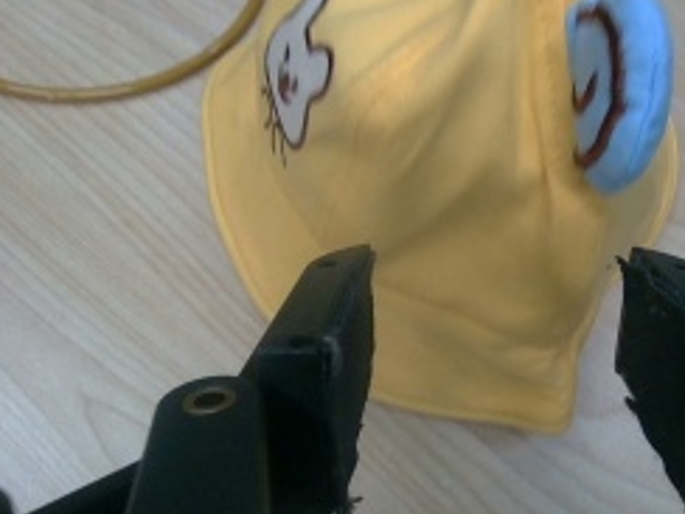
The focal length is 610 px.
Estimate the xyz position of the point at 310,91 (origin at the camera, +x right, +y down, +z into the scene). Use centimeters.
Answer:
(-0.8, -4.5, 17.0)

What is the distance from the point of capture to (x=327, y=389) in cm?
7.4

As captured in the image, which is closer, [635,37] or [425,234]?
[635,37]

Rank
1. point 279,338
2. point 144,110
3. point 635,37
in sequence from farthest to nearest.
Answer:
point 144,110 → point 635,37 → point 279,338

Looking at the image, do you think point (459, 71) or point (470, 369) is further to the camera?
point (470, 369)

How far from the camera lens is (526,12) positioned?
13.9 centimetres

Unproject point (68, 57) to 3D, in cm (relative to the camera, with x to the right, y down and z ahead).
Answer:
(-11.2, -8.3, 27.6)

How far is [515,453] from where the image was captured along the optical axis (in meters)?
0.221

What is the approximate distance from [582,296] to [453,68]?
74mm

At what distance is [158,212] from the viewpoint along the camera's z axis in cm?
25.3

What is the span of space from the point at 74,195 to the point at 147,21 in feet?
0.287

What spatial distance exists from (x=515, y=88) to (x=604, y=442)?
0.152m

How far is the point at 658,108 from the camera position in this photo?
113mm

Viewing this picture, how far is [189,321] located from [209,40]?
128mm

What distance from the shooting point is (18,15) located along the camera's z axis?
0.283 m

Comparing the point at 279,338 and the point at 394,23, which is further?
the point at 394,23

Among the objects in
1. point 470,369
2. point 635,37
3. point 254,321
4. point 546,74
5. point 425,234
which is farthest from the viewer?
point 254,321

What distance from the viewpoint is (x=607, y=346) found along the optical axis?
9.33 inches

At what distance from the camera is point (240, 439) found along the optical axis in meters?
0.064

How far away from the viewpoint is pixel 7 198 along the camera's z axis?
0.829 ft

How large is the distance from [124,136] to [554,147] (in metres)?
0.185

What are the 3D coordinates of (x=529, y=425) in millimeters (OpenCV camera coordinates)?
(65, 59, 204)
